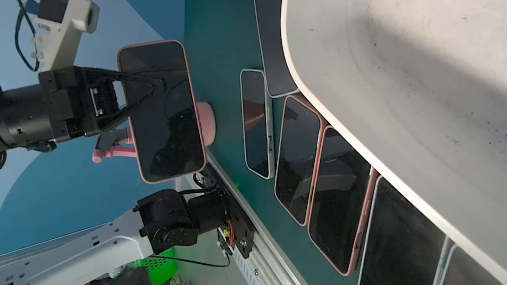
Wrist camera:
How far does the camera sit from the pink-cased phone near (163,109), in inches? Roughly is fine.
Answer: 14
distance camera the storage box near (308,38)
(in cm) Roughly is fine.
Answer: 28
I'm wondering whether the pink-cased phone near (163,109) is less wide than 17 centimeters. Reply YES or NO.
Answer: YES.
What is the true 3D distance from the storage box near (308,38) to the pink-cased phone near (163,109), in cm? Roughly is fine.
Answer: 18
